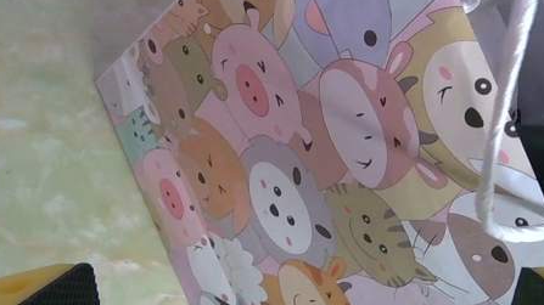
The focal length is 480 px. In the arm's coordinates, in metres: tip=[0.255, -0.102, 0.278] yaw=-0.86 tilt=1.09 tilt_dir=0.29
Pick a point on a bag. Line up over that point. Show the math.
Bag: at (302, 109)
Where the gripper would land: (30, 301)
Error right in the picture ≈ 0.056 m
Error up in the picture ≈ 0.076 m
Picture right, in the arm's axes = (cos(yaw), sin(yaw)) = (cos(-0.86), sin(-0.86)) = (0.652, -0.758)
Picture up, in the arm's axes = (-sin(yaw), cos(yaw)) = (0.758, 0.652)
Move = error right × picture right + error up × picture up = 0.056 × (0.652, -0.758) + 0.076 × (0.758, 0.652) = (0.094, 0.007) m
Target = tip + move = (0.255, -0.102) + (0.094, 0.007) = (0.349, -0.095) m
Distance to move = √(0.094² + 0.007²) = 0.094 m
Lined up to begin with (within 0.02 m)? 0.094 ≥ 0.02, so no
